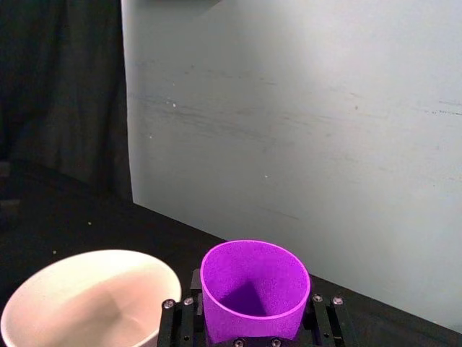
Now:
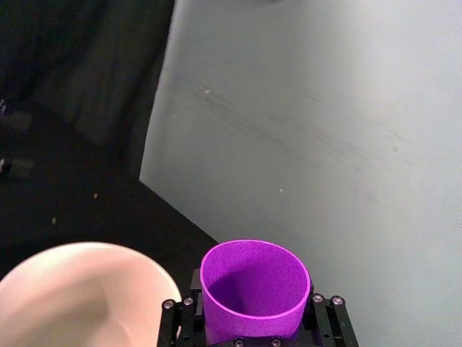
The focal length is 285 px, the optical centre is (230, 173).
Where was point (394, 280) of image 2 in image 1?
[392, 228]
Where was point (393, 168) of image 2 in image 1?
[359, 126]
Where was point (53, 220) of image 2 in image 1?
[54, 252]
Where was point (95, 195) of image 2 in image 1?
[89, 223]
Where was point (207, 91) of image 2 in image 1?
[174, 105]
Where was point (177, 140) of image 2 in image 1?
[159, 158]
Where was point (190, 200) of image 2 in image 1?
[186, 211]
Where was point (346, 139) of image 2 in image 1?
[310, 112]
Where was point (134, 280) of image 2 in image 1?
[134, 276]
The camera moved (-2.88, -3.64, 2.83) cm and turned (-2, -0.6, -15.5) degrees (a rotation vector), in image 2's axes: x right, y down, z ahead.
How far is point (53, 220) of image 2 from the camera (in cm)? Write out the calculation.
Match in image 1: (54, 252)
Lens distortion: small
Corrected for the turn = (54, 252) rotated by (2, 0.6, 15.5) degrees = (46, 192)
Shift in y = 192 - 220 = -28 px
Pixels from centre = 192 - 173 = 19 px
Depth = (focal length * move down - pixels from centre * move ahead) / shift = (285 * (-3.64) - 19 * 2.83) / (-28) = (-1037.4 - 53.77) / (-28) = -1091.17 / (-28) = 39.0 cm
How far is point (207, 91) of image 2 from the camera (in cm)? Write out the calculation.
Match in image 1: (174, 105)
Lens distortion: small
Corrected for the turn = (174, 105) rotated by (2, 0.6, 15.5) degrees = (198, 82)
Shift in x = 198 - 207 = -9 px, too small to triangulate
Depth by eye: about 82.4 cm
